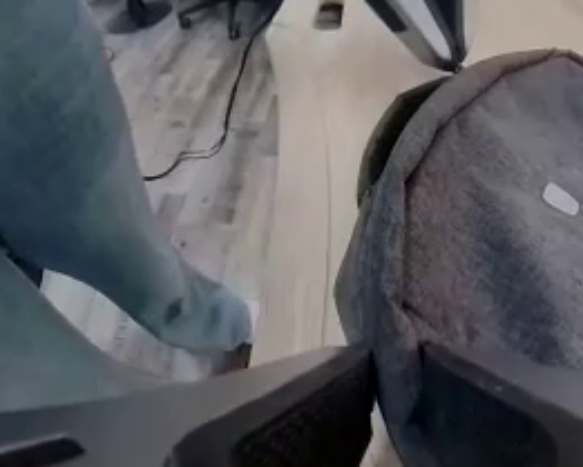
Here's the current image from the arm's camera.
Which has the larger distance to the camera, pixel column 139, row 110 or pixel column 579, row 336?
Answer:
pixel column 139, row 110
Distance from pixel column 534, row 144 to pixel column 543, row 217?
Answer:
49mm
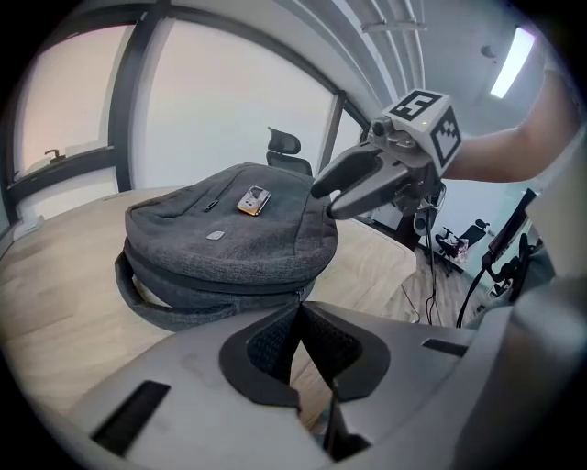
Which has the larger distance to the camera, pixel column 224, row 230 or pixel column 193, row 129?
Answer:
pixel column 193, row 129
Distance from pixel column 193, row 129 to pixel column 346, row 306?
Answer:
1033mm
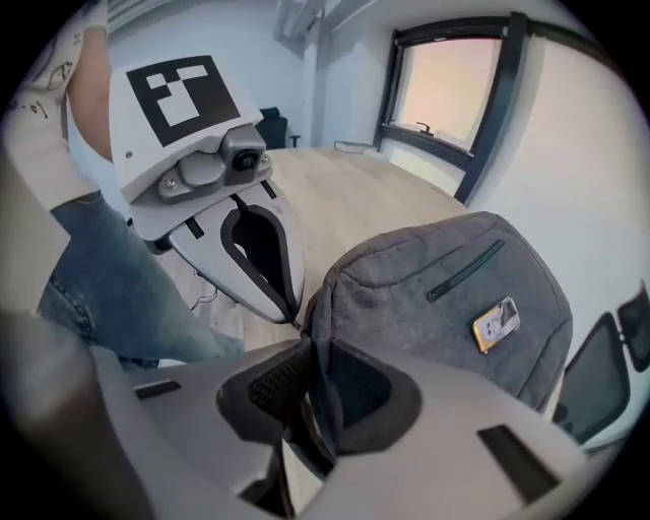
Which has the larger distance to the camera, the bag @ column 447, row 296 or pixel column 456, row 239?
Answer:
pixel column 456, row 239
Distance from the bag @ column 447, row 296 to pixel column 195, row 197?
Answer:
247mm
